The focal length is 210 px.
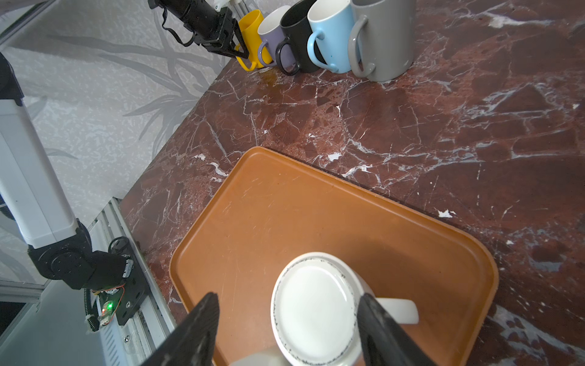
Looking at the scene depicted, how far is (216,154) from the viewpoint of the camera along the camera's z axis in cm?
48.2

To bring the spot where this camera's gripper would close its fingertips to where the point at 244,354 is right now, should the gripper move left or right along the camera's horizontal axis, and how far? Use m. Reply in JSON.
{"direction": "left", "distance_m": 0.048}

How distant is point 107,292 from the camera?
408 millimetres

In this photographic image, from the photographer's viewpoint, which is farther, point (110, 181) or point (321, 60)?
point (110, 181)

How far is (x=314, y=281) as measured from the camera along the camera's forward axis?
0.17 meters

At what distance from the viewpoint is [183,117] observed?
0.72 metres

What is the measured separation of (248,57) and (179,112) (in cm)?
32.6

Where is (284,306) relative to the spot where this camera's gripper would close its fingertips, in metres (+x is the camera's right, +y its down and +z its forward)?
(0.001, 0.046, 0.080)

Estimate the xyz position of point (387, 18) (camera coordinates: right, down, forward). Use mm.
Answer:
(134, -203, 268)

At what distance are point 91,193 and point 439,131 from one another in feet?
2.79

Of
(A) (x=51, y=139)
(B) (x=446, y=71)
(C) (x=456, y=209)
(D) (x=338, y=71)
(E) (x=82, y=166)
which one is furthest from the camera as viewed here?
(E) (x=82, y=166)

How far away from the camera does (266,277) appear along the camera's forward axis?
0.28 meters

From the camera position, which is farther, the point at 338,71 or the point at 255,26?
the point at 255,26

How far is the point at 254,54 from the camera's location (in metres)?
0.53

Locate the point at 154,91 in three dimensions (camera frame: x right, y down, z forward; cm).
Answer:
(-40.5, -27.1, 63.9)

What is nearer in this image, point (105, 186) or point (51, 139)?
point (51, 139)

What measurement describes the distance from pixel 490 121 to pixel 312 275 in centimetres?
27.1

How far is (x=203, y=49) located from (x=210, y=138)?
14.50 inches

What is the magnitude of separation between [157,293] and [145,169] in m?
0.40

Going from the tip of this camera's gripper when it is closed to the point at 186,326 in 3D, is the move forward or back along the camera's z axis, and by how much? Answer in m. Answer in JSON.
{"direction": "back", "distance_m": 0.022}

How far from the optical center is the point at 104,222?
1.942 feet

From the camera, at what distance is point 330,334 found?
0.15 metres

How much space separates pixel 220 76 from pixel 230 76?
5.9cm

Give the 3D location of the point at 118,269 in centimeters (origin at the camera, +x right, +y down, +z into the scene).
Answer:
(-32.2, 15.4, 40.0)

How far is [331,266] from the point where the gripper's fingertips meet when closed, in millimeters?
87

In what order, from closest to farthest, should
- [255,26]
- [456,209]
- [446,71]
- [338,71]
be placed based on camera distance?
[456,209], [446,71], [338,71], [255,26]

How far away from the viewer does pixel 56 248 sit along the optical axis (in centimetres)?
31.8
